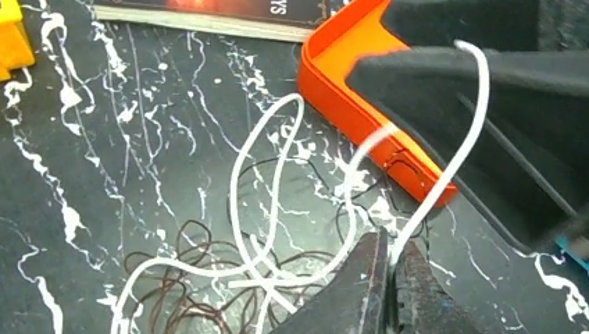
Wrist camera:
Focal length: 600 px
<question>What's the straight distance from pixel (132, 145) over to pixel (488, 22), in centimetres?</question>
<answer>39.2</answer>
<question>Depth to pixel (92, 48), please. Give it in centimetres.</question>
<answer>56.2</answer>
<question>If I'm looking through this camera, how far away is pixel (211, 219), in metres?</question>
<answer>0.514</answer>
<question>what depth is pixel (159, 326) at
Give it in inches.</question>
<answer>18.9</answer>
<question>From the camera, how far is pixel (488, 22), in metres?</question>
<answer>0.193</answer>
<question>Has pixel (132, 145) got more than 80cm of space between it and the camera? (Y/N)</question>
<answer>N</answer>
